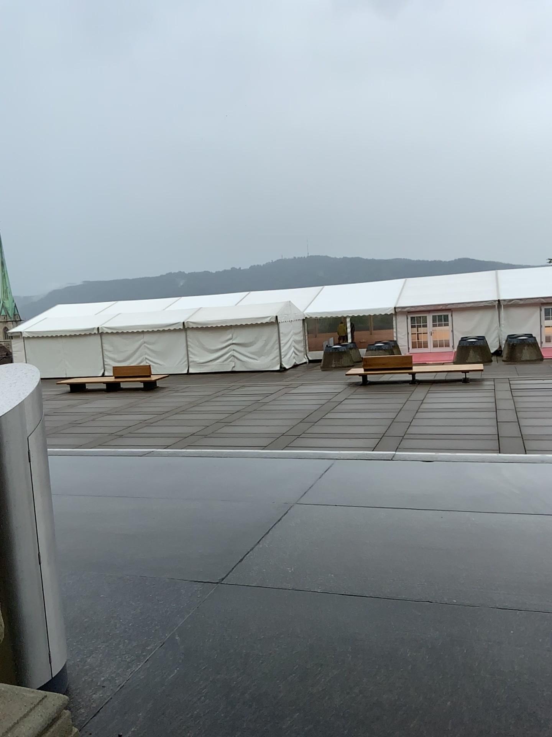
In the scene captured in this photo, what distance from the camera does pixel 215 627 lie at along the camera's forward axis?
2789mm

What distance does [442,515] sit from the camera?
161 inches

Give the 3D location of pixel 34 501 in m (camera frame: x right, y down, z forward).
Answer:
(-0.88, 0.49, 2.22)

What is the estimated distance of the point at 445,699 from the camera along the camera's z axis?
2191 mm

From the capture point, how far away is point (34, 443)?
2.26 metres

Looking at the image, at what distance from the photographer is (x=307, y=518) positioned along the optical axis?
4156 mm

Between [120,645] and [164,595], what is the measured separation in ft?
1.53

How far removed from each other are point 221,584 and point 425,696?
132 centimetres

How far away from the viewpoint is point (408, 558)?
3438 millimetres

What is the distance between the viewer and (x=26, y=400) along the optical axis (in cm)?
223

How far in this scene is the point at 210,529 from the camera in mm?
4027

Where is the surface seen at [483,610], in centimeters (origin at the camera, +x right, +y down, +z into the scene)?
(94, 112, 281)

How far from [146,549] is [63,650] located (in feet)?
4.56

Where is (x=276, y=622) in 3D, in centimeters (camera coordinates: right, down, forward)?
(-1, 117, 281)

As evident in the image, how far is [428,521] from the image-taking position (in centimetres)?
401

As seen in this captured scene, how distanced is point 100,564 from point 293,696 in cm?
173
